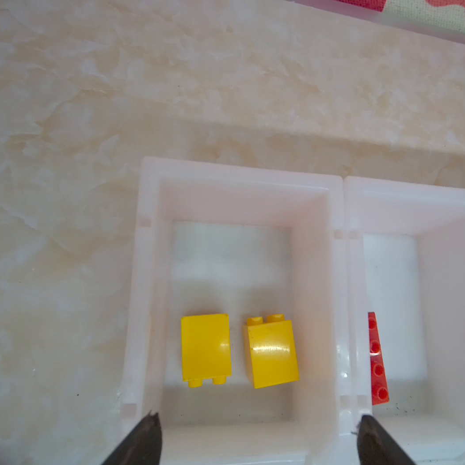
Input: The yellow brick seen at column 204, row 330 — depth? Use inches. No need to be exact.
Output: 8 in
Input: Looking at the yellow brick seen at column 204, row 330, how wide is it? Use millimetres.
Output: 31 mm
